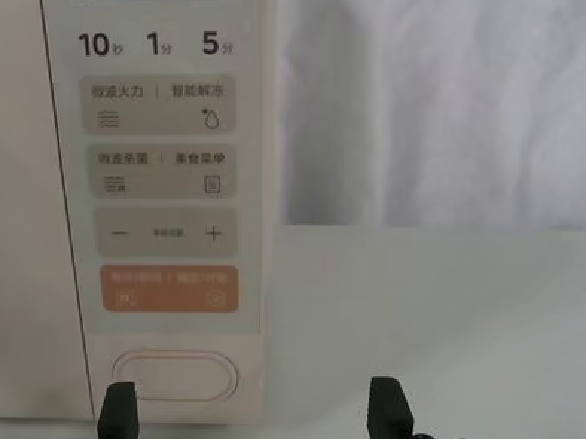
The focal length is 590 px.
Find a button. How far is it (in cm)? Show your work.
Position in the image: (201, 377)
Opposite edges: (113, 373), (236, 377)
Size in the image = sqrt((236 - 113)^2 + (377 - 373)^2) = 123 px
Physical size: about 5.6 cm
Depth = focal length * physical size / size in the image = 590 * 5.6 / 123 = 26.9 cm
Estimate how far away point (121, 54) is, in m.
0.211
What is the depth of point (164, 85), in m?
0.215
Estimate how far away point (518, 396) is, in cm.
31.4
